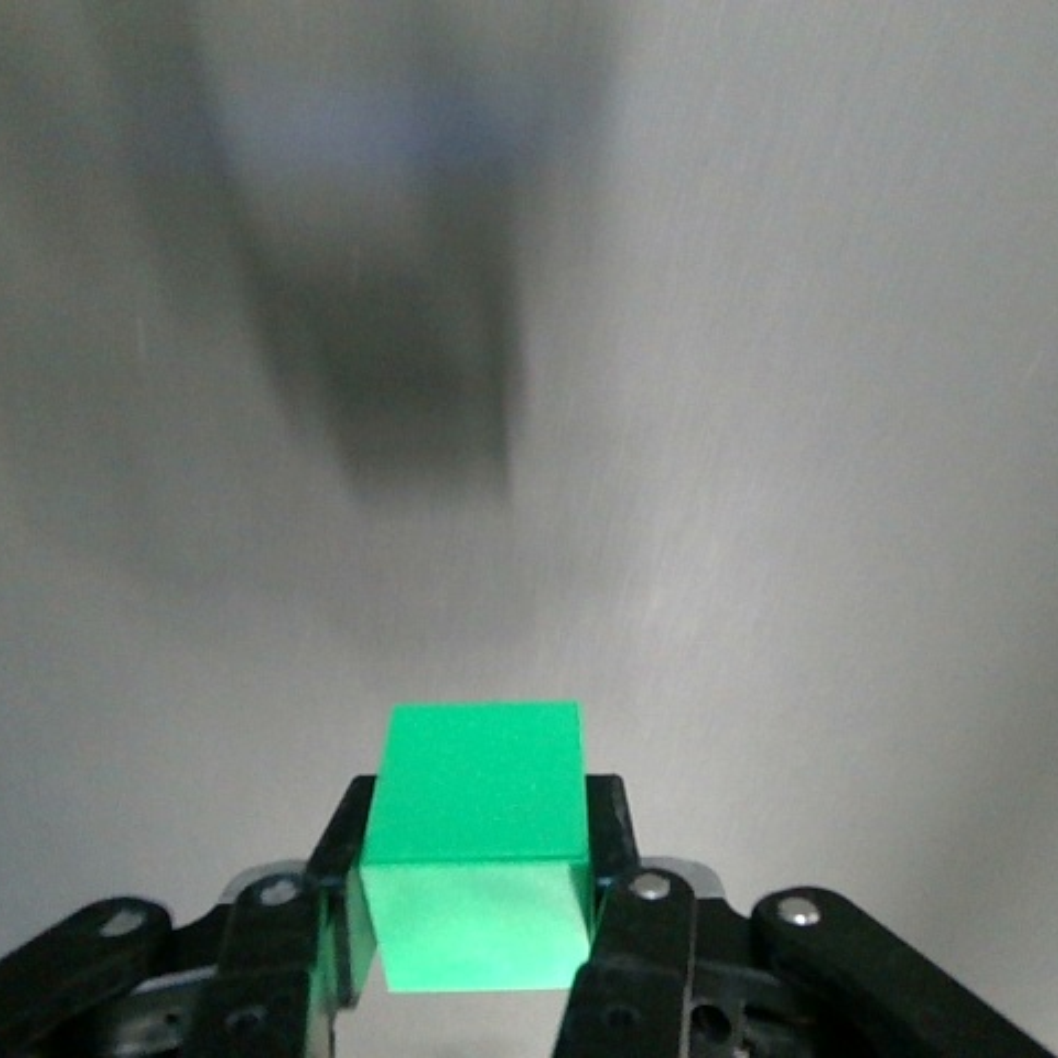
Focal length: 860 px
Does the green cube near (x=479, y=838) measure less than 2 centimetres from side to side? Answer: Nope.
